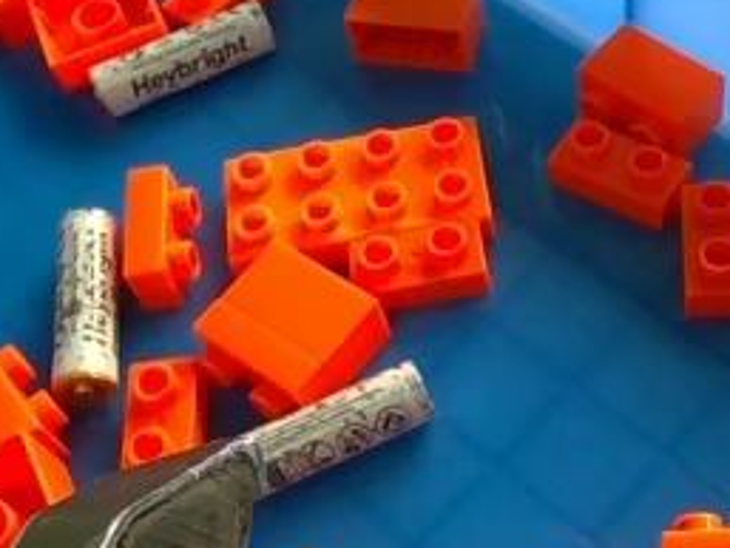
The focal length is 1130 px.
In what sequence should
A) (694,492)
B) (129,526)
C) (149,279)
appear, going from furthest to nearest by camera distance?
(149,279)
(694,492)
(129,526)

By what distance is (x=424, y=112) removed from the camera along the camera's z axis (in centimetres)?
28.2

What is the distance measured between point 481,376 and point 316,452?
3.8 cm

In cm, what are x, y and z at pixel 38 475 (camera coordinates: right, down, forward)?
(-6.2, 3.9, 22.6)

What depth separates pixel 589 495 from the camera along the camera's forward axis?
8.48 inches

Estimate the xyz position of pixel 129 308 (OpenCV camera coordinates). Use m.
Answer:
(-0.053, 0.008, 0.269)

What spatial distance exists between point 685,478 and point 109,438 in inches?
4.80

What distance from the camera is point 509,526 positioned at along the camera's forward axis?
0.216 m

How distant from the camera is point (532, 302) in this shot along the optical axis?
9.60 inches

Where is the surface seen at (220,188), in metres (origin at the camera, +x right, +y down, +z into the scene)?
(-0.034, -0.020, 0.282)

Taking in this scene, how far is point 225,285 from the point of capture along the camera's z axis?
0.266 meters

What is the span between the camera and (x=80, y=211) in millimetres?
273

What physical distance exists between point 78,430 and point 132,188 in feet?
0.191

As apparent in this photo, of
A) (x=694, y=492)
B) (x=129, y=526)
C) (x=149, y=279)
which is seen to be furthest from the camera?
(x=149, y=279)

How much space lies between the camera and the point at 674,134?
0.814 feet

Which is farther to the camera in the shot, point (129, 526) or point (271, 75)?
point (271, 75)

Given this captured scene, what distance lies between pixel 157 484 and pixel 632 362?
16.3 centimetres

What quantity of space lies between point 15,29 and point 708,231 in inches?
7.60

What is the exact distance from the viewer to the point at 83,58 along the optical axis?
300 mm

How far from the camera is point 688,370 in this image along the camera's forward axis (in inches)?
8.90

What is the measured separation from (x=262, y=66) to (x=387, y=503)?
129 mm

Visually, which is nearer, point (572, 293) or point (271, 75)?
point (572, 293)
